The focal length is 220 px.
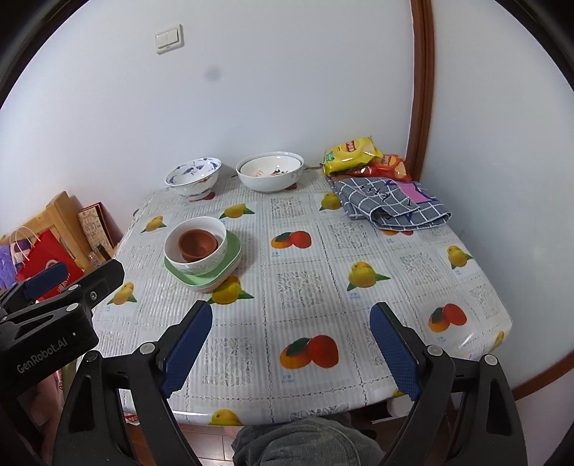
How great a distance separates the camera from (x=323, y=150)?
0.70 metres

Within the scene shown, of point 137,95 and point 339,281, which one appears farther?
point 137,95

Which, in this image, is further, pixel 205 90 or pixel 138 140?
pixel 138 140

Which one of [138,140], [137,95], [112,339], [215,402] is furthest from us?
[138,140]

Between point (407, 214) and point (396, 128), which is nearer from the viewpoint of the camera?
point (407, 214)

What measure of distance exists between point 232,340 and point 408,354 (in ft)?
0.95

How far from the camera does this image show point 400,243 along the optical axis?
441 mm

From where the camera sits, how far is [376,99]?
1.925 ft

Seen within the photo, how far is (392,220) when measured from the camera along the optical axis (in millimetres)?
464

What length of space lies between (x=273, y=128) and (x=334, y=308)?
569 mm

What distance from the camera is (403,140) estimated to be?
2.272 feet

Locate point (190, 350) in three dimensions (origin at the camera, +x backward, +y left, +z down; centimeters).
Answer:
(-8.6, 4.7, 4.9)

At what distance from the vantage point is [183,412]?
0.708ft

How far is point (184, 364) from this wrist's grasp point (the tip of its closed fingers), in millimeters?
72

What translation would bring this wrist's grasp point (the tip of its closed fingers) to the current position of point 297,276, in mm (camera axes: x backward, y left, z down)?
(-265, -9, 21)

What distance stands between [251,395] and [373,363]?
0.18m

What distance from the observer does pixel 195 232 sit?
0.39 m

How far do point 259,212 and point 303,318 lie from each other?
0.988ft

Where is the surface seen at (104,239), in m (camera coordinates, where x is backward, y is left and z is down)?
(-0.707, 0.810, -0.019)

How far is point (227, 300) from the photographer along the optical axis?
36.1 cm

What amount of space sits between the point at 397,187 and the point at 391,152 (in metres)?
0.29

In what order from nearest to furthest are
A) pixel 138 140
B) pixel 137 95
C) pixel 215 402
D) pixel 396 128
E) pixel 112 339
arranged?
pixel 215 402
pixel 112 339
pixel 137 95
pixel 138 140
pixel 396 128

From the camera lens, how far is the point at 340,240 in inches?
18.00

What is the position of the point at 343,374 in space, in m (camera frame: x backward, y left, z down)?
(-0.262, -0.072, 0.180)

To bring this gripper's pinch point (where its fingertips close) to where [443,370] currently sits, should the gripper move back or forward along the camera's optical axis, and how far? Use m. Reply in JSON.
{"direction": "back", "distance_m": 0.069}

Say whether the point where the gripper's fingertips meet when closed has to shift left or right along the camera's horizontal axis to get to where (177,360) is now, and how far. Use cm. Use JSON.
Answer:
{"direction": "left", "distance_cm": 4.8}

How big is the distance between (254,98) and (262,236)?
43.6 cm
